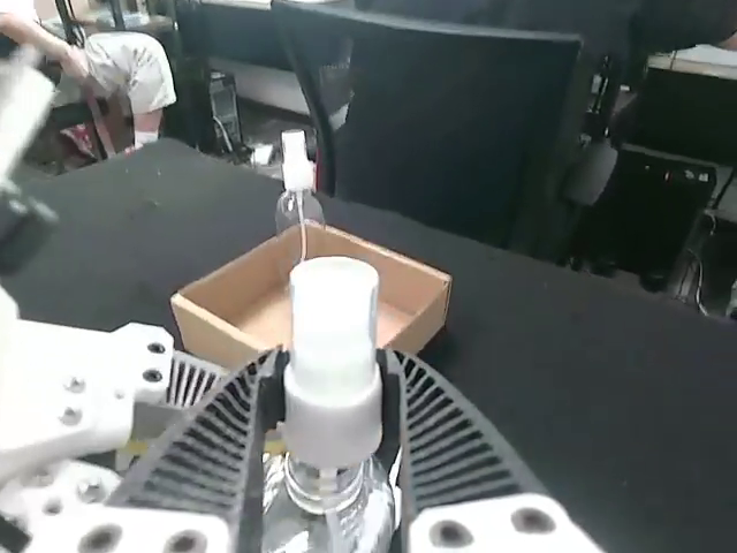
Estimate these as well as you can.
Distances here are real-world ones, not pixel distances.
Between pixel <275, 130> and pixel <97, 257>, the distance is 77.8 inches.
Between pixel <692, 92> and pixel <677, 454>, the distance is 47.0 inches.
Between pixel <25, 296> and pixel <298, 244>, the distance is 9.5 inches.
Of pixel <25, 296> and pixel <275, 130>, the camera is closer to pixel <25, 296>.
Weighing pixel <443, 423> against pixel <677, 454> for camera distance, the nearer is pixel <443, 423>.
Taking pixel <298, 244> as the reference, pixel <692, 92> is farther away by 29.9 inches.
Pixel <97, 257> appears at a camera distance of 19.8 inches.
